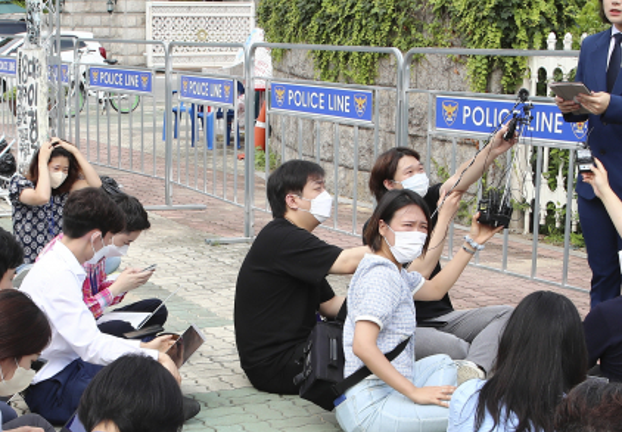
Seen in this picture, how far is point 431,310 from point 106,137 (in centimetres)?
690

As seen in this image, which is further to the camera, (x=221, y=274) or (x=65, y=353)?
(x=221, y=274)

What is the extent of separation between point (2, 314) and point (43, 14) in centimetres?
702

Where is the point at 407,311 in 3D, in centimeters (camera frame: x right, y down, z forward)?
(43, 43, 426)

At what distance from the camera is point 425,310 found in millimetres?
5153

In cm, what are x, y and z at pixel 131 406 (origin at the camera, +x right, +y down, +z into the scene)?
(-50, 53, 266)

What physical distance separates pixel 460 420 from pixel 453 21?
640 cm

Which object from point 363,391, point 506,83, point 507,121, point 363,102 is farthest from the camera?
point 506,83

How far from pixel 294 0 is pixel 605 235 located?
6854 millimetres

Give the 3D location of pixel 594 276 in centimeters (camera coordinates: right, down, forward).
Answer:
(147, 31, 497)

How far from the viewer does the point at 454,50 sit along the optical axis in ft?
20.1

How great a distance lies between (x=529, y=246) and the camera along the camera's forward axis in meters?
7.79

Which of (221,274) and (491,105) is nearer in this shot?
(491,105)

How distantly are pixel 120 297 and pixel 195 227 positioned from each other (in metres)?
4.12

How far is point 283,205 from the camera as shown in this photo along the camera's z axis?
498 centimetres

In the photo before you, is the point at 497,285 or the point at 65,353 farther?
the point at 497,285

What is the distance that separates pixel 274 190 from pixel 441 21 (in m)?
4.67

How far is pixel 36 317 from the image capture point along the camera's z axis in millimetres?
3112

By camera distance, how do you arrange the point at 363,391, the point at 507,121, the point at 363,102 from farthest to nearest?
the point at 363,102, the point at 507,121, the point at 363,391

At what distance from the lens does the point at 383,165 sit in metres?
5.23

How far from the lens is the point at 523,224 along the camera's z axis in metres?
8.41

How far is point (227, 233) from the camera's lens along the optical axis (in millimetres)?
9106

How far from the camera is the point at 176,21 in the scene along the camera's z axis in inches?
960
